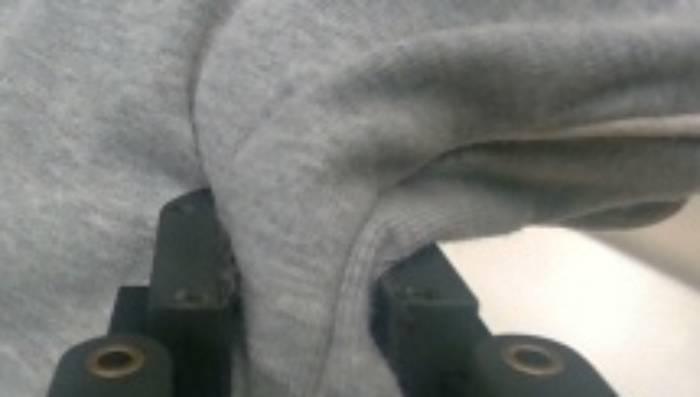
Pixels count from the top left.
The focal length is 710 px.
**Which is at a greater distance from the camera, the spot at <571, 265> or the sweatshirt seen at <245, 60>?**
spot at <571, 265>

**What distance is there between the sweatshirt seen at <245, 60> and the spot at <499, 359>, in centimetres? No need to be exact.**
5

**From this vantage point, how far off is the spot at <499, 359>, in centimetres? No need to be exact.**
8

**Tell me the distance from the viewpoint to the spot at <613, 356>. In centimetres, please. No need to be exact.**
30

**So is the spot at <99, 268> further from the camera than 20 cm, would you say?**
no

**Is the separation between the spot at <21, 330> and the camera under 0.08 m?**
no

